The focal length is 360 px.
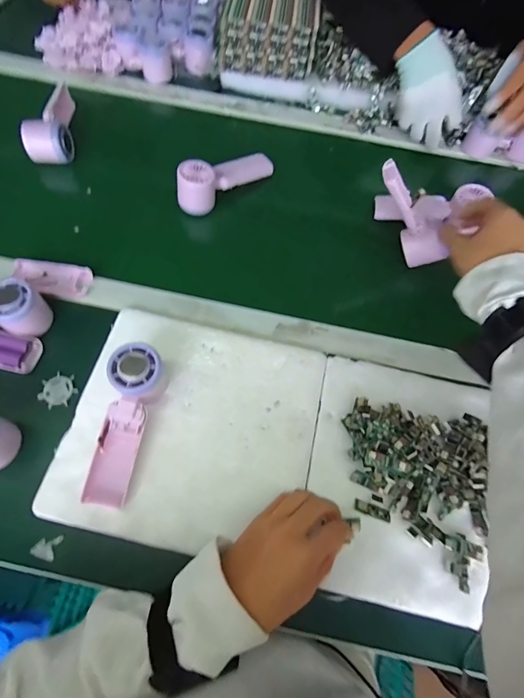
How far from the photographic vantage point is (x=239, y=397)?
0.417m

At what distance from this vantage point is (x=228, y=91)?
68.2 centimetres

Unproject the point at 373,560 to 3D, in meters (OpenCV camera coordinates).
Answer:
(0.113, 0.215, 0.365)

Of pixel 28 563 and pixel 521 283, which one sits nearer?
pixel 521 283

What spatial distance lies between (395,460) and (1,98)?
0.875 metres

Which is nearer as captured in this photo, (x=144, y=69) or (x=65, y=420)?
(x=65, y=420)

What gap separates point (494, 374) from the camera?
333mm

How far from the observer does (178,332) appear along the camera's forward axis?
454 millimetres

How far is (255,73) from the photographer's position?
0.647m

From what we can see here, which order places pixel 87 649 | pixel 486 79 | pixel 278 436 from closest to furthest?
pixel 87 649 → pixel 278 436 → pixel 486 79

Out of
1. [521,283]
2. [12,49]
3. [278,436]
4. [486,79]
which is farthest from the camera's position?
[12,49]

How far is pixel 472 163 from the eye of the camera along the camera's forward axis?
0.644 metres

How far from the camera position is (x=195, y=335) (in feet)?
1.487

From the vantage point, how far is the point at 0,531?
36.1 cm

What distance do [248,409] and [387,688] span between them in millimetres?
736

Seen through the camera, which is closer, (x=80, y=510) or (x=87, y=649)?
(x=87, y=649)

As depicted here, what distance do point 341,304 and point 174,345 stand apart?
0.320 meters

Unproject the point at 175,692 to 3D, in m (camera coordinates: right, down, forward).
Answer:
(-0.068, 0.272, 0.284)

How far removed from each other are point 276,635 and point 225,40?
2.943 feet

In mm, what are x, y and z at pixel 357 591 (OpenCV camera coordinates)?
(95, 241, 355)

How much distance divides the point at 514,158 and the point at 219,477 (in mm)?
708

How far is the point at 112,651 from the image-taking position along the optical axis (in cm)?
27.7

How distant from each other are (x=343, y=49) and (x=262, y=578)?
82.6 cm
